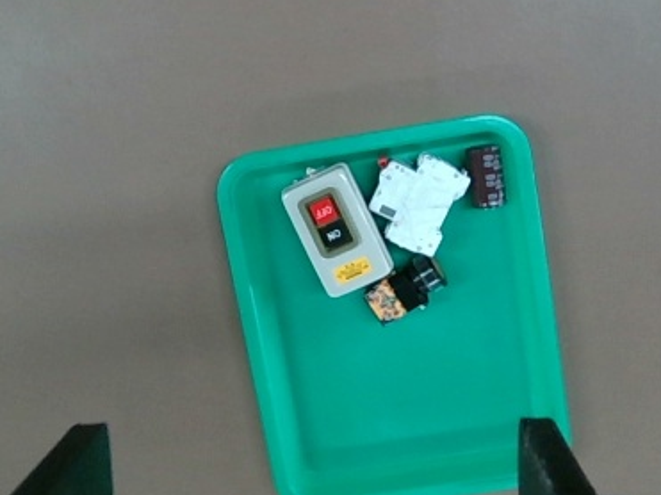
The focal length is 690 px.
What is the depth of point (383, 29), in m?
0.583
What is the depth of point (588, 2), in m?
0.576
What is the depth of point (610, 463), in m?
0.634
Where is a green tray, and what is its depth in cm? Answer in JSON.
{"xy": [398, 413], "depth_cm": 62.9}
